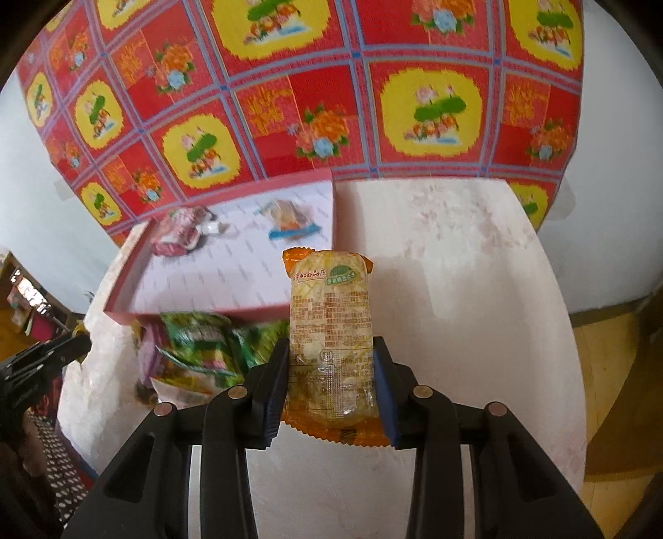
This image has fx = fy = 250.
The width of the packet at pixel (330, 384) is 37 millimeters.
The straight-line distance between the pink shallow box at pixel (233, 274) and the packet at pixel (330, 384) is 179 millimeters.
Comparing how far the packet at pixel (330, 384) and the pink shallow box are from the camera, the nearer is the packet.
